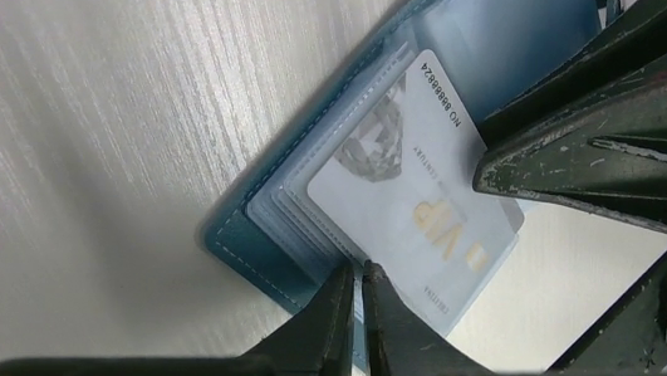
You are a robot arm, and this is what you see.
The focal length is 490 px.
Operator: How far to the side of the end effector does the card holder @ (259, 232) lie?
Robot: 26 millimetres to the left
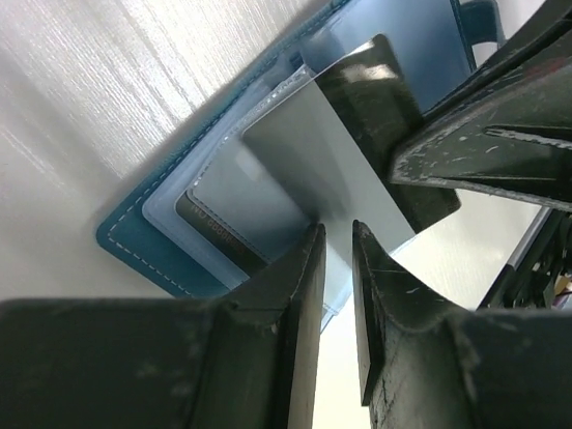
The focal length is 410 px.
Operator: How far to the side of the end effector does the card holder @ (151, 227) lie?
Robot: 50 millimetres to the left
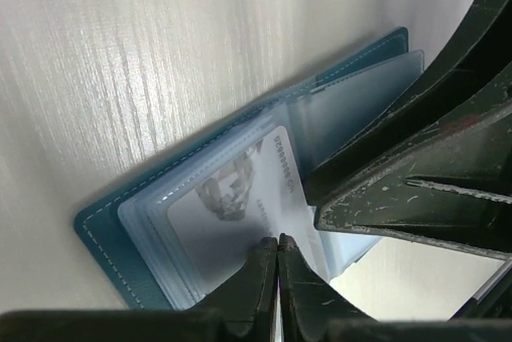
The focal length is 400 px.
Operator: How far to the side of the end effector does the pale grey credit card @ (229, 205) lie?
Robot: 16 millimetres to the left
